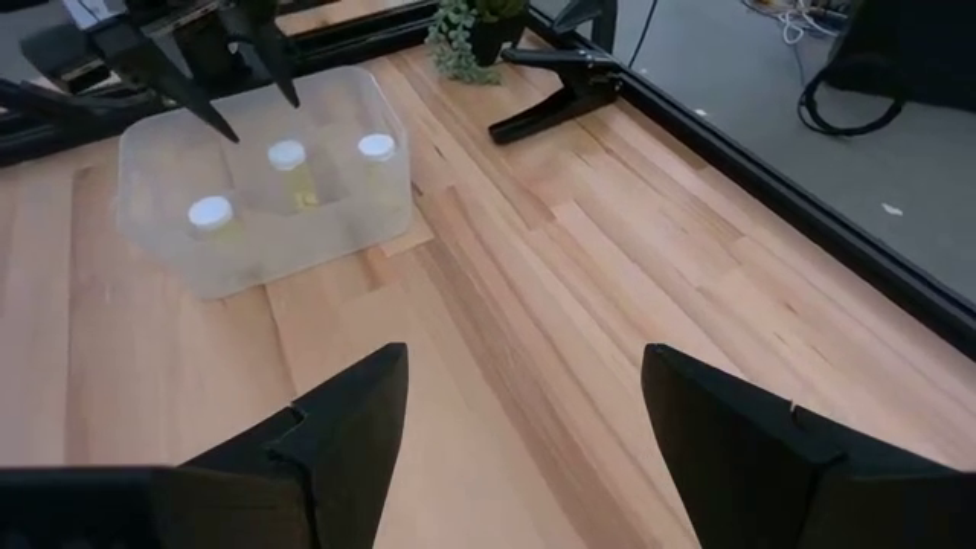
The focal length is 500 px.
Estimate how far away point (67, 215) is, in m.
0.441
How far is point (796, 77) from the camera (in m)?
2.066
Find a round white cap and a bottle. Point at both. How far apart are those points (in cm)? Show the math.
Round white cap: at (211, 211), depth ≈ 33.8 cm
Bottle: at (285, 153), depth ≈ 37.6 cm
Gap in the image plane ≈ 6.1 cm
Depth gap = 37.6 - 33.8 = 3.8 cm
Distance = sqrt(gap in the image plane^2 + depth gap^2) = sqrt(6.1^2 + 3.8^2) = 7.2 cm
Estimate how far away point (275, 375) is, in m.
0.329
